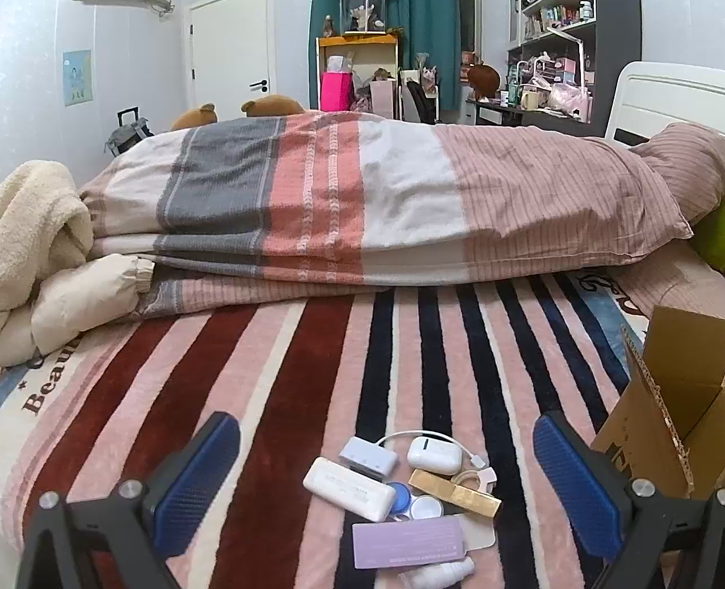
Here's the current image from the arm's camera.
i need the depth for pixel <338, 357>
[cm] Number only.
44.6

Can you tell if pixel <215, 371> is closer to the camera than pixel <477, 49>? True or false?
true

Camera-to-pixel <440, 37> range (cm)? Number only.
215.2

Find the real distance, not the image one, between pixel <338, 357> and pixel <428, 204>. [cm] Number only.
27.3

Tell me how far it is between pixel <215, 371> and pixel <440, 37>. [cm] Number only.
285.9

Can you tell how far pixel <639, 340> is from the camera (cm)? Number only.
42.6

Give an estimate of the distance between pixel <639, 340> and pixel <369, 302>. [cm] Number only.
45.4

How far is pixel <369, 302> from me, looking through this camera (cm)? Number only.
55.2

